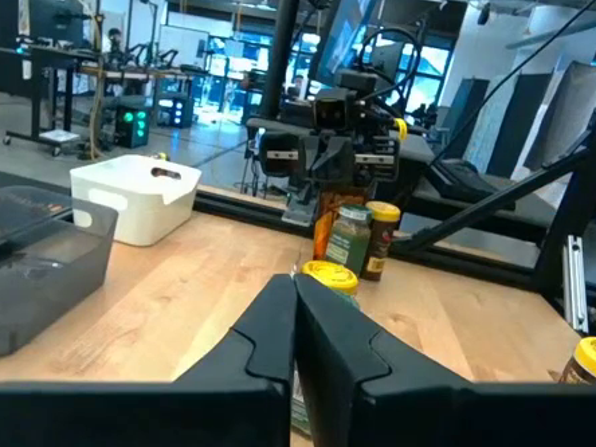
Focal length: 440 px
distance camera the point at (517,90)
[feet] Digits only. 16.2
Is the point at (396,134) located more distant from the camera compared to the point at (438,74)? (Y/N) N
Farther one, the point at (279,337) or the point at (202,160)? point at (202,160)
Estimate the camera's range to the point at (73,113). [feet] Digits only. 14.7
the depth at the point at (51,151) (feet)? Digits only. 12.9
What's the straight distance from the point at (73,113) over to the point at (396,134) (feet)? Digits only. 15.7
